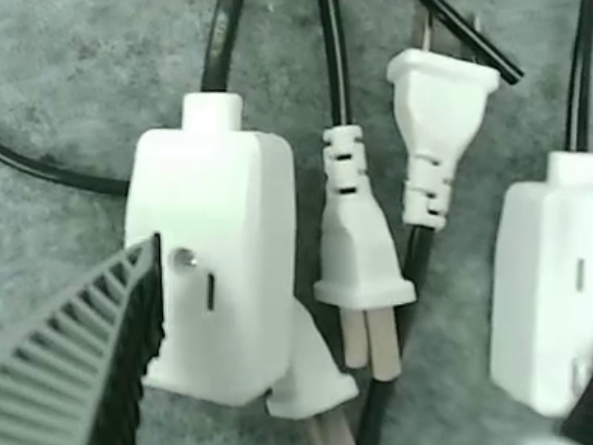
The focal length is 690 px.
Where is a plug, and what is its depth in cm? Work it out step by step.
Pixel: (363, 283)
Opposite edges: (322, 267), (394, 243)
Span in the image = sqrt((394 - 322)**2 + (267 - 243)**2) = 76 px
Physical span ~ 1.6 cm
Depth = focal length * physical span / span in the image = 690 * 1.6 / 76 = 14.5 cm
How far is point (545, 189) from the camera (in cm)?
14.1
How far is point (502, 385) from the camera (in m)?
0.15
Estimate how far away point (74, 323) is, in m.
0.10
